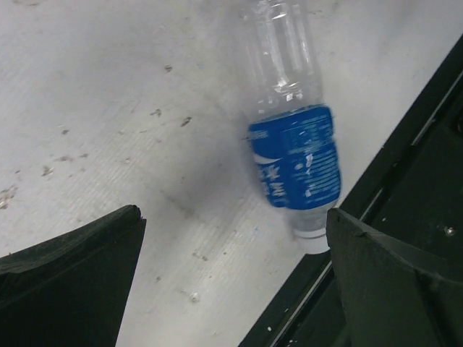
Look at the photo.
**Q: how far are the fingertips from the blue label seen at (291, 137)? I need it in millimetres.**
About 88 mm

